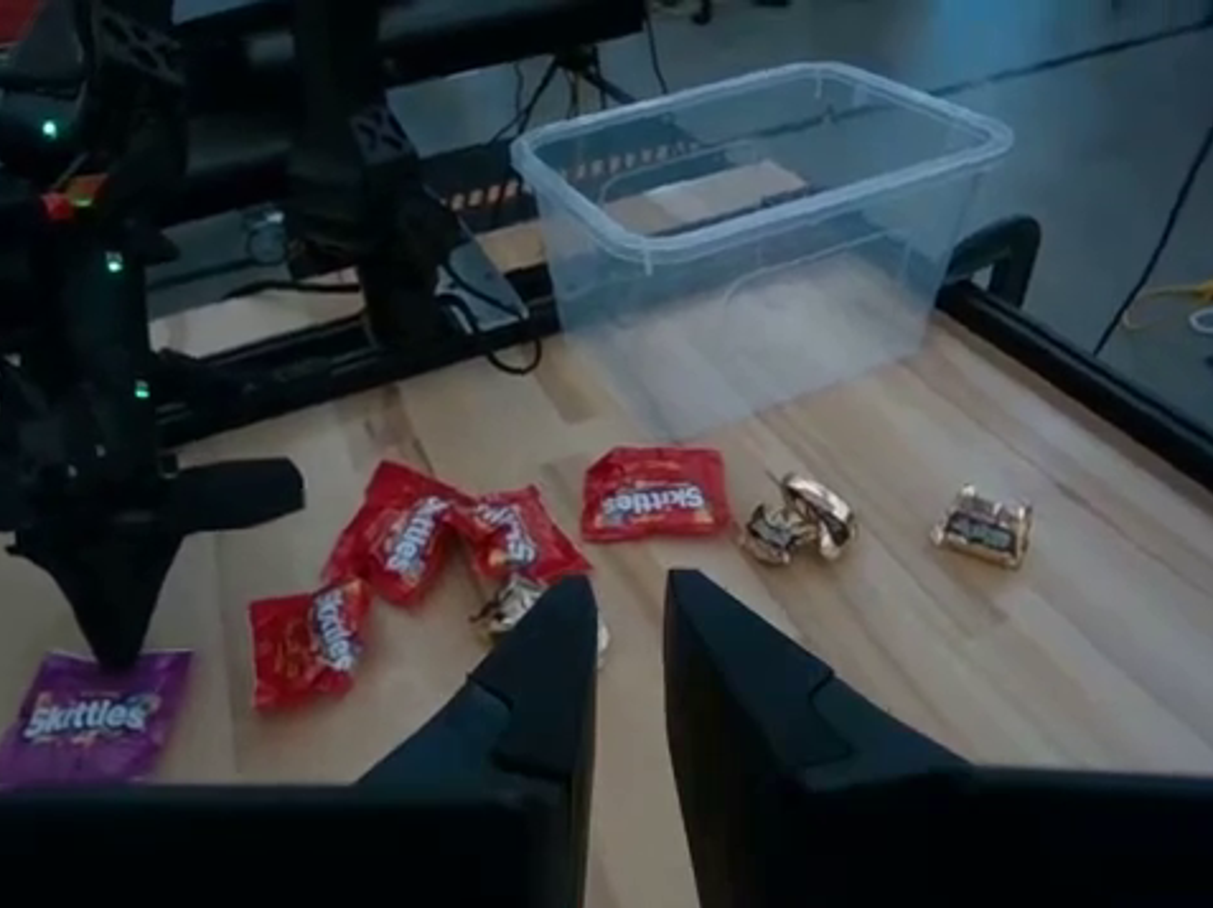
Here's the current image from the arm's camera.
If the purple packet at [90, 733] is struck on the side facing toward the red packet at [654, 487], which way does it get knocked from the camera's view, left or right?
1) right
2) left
2) left
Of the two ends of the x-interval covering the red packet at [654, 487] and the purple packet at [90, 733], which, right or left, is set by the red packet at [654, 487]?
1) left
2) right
2) right
